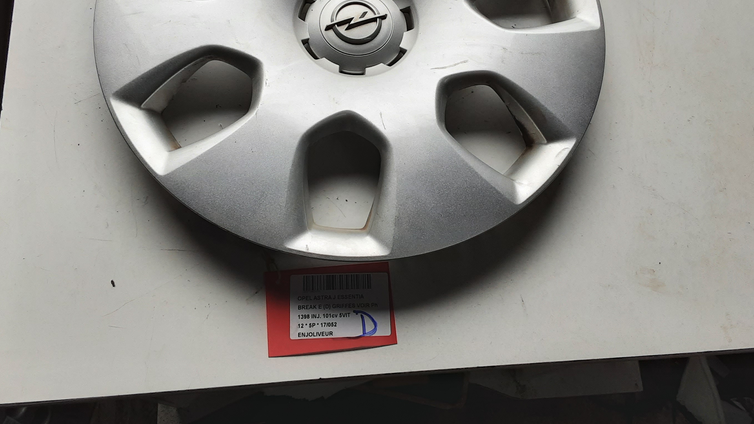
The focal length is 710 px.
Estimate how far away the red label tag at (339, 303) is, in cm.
55.6
